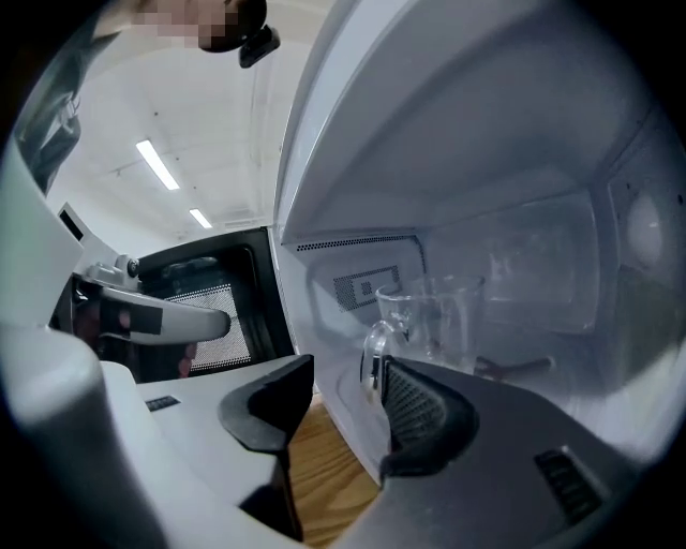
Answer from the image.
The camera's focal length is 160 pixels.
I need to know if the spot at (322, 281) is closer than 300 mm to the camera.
yes

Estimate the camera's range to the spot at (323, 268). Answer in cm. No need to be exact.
21

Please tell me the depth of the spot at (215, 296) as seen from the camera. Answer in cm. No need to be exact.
18

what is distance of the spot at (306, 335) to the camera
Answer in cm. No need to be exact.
20

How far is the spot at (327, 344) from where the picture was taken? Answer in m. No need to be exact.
0.21

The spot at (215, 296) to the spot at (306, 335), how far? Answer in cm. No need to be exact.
13

